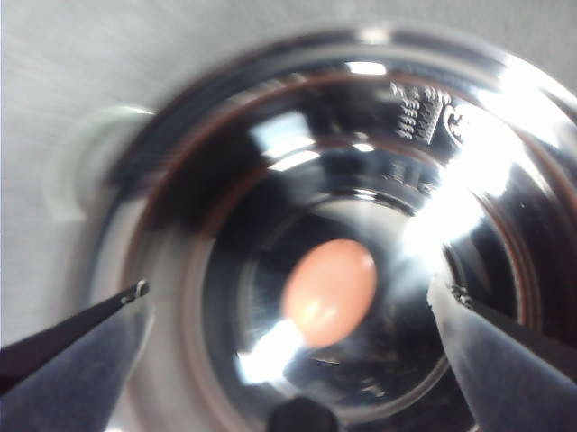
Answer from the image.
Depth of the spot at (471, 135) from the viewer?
Looks like 18.7 centimetres.
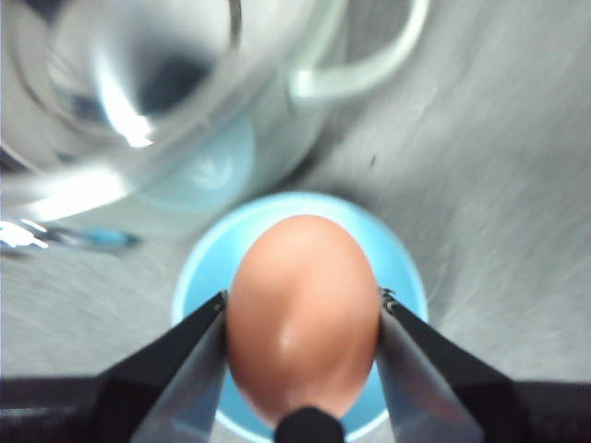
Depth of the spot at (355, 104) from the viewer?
Looks like 26.2 centimetres.
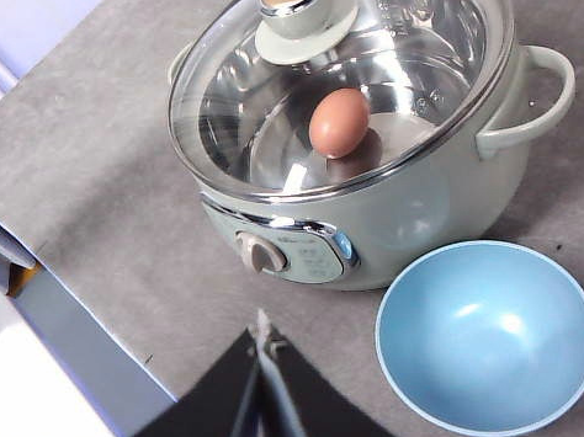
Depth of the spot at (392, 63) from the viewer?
Looks like 45.2 centimetres.
